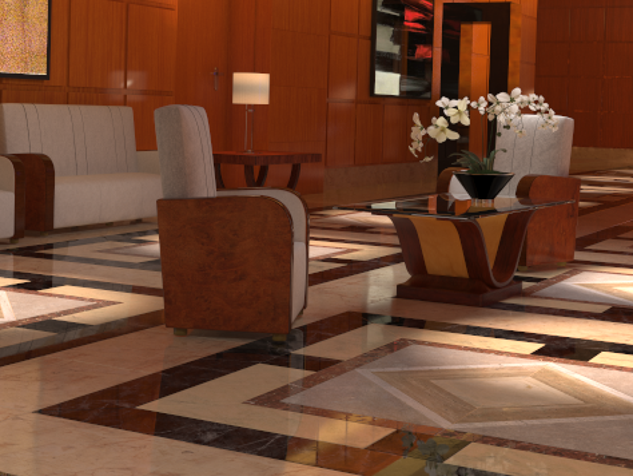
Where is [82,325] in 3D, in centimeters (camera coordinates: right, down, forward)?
(-101, 38, 515)

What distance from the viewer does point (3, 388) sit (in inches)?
157

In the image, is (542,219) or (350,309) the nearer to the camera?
(350,309)

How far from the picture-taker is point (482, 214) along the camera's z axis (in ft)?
18.4

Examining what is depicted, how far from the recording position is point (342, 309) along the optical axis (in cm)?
578

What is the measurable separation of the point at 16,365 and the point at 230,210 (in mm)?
1067

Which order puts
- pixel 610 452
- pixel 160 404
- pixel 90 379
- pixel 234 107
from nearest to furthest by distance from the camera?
pixel 610 452 → pixel 160 404 → pixel 90 379 → pixel 234 107

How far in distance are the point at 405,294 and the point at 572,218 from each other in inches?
74.5

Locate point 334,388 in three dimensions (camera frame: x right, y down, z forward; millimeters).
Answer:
(61, 517, 4171)

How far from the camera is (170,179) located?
4.96 metres

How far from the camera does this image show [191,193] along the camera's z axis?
4989mm

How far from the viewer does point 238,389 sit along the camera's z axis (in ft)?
13.5

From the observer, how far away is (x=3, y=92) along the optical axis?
8908 millimetres

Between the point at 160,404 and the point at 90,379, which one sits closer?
the point at 160,404

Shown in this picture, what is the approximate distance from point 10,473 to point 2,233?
4836 millimetres

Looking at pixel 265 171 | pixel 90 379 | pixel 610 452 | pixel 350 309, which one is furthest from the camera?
pixel 265 171

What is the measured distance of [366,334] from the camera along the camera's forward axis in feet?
16.9

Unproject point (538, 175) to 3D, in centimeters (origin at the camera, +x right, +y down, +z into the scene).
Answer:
(137, -39, 734)

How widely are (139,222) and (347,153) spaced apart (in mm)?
5264

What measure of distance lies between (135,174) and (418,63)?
24.6ft

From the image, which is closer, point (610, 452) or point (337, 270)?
point (610, 452)

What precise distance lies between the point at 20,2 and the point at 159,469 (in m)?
6.48

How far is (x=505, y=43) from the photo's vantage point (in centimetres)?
1608
